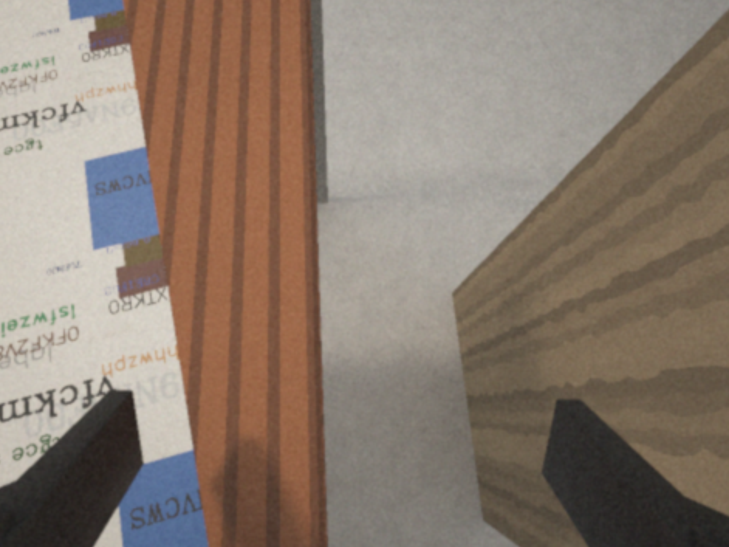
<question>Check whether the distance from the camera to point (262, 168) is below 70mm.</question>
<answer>no</answer>
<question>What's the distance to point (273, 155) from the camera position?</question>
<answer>172mm</answer>
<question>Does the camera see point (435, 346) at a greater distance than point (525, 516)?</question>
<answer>yes</answer>
